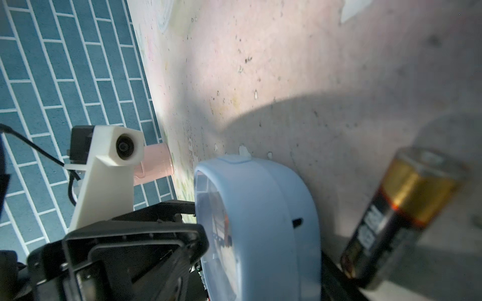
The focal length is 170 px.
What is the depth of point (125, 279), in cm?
11.2
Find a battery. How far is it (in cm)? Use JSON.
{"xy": [375, 257], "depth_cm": 5.4}
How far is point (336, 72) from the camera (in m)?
0.064
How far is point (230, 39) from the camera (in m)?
0.113
